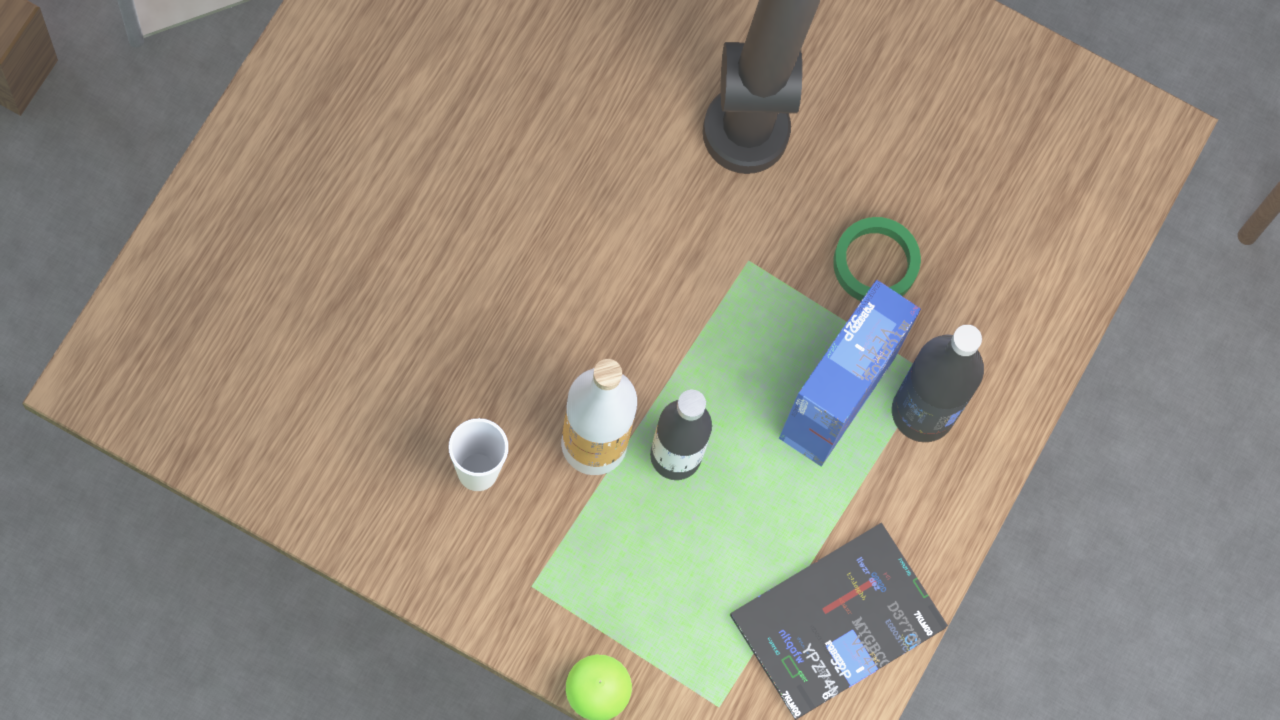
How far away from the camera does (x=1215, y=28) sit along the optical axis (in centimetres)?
431.7

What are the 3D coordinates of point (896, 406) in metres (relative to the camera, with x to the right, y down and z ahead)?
(0.295, 0.054, 3.362)

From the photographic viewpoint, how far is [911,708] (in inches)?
157.81

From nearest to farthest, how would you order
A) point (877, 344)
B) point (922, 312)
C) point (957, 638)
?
1. point (877, 344)
2. point (922, 312)
3. point (957, 638)

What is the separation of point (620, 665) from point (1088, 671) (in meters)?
1.024

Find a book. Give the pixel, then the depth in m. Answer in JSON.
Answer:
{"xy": [838, 621], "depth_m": 3.310}

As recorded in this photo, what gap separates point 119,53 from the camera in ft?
13.774

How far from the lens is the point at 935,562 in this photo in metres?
3.352

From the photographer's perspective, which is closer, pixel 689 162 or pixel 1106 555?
pixel 689 162

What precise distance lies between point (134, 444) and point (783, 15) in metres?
0.920

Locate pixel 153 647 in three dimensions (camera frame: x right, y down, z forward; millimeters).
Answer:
(-661, 391, 3966)

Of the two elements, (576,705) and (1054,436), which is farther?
(1054,436)

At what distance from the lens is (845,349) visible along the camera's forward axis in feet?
10.511

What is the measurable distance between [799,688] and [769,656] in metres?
0.049

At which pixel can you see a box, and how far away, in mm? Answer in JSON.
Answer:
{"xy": [848, 373], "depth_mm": 3196}

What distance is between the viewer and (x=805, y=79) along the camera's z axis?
3.506 meters

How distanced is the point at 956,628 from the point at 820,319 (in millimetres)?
782

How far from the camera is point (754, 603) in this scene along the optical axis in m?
3.310

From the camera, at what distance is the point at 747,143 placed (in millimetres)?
3427
